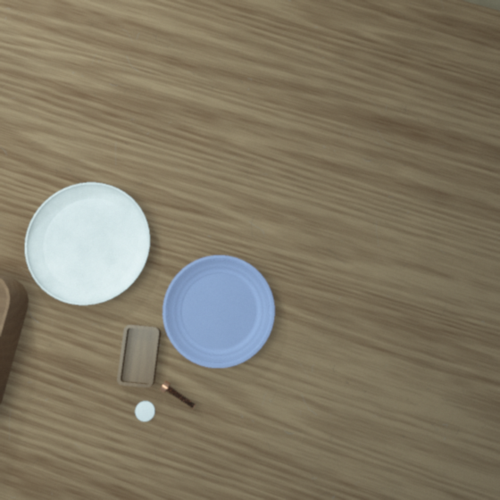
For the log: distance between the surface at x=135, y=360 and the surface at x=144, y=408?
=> Approx. 2 inches.
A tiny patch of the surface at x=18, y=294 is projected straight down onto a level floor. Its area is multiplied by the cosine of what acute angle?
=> Approx. 90°.
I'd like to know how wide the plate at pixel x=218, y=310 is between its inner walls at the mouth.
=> Approx. 5 inches.
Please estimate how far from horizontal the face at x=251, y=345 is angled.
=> Approx. 27°.
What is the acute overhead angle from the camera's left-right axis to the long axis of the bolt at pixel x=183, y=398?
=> Approx. 33°.
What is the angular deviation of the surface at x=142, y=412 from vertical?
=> Approx. 90°.
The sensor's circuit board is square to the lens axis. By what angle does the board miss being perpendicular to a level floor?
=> Approx. 80°.
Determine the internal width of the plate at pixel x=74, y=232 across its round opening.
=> Approx. 6 inches.
